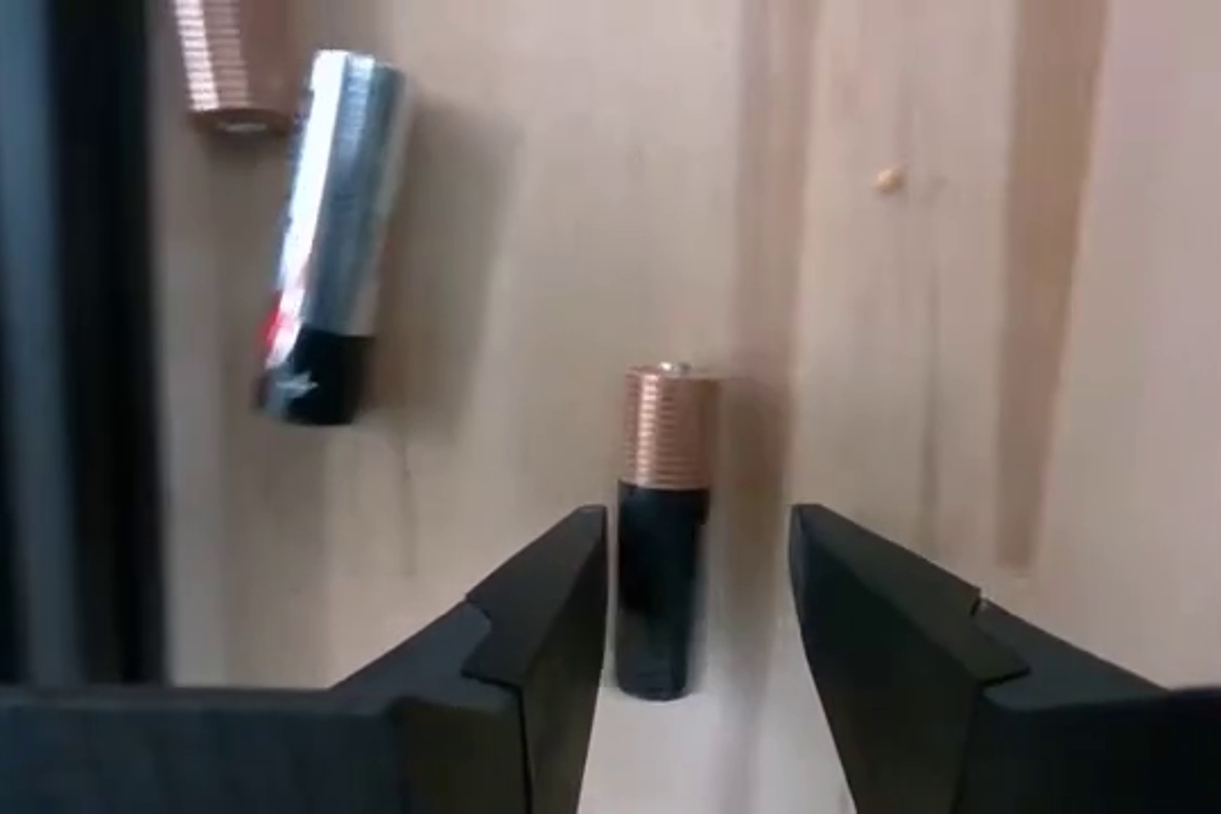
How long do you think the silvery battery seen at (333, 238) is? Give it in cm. about 5 centimeters
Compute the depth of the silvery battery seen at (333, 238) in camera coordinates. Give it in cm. about 9 centimeters
